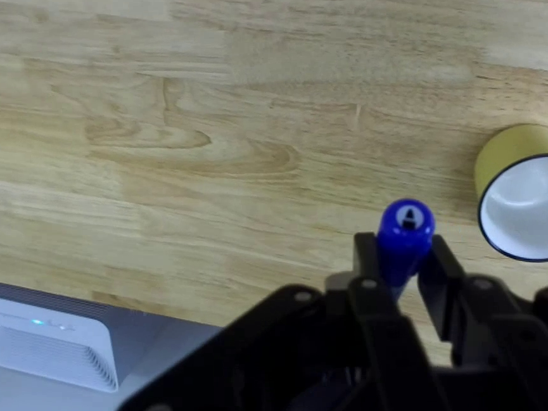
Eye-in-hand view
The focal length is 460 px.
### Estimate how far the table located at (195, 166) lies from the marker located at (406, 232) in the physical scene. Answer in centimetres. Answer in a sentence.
Going straight from the marker located at (406, 232) to the table located at (195, 166) covers 39.1 cm.

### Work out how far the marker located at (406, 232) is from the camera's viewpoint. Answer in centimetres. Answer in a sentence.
In camera coordinates, the marker located at (406, 232) has a depth of 14.4 cm.

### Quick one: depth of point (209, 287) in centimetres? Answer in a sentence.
The photo places point (209, 287) at a depth of 59.6 cm.

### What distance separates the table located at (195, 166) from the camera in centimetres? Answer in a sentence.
The camera is separated from the table located at (195, 166) by 51.2 cm.

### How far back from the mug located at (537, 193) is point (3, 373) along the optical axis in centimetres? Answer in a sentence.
The front-to-back separation from the mug located at (537, 193) back to point (3, 373) is 77.5 cm.

